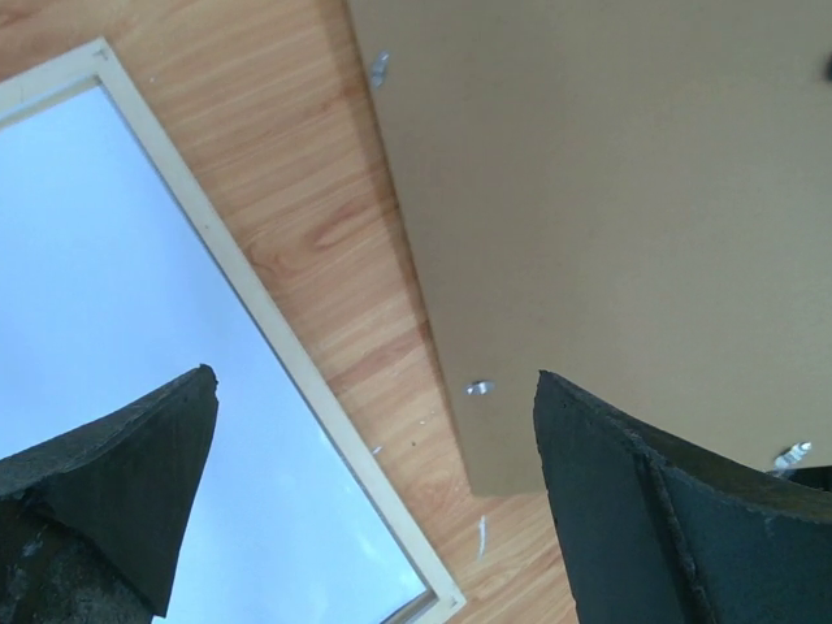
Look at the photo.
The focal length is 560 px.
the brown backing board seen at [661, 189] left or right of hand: right
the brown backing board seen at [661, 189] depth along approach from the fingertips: 18.9 cm
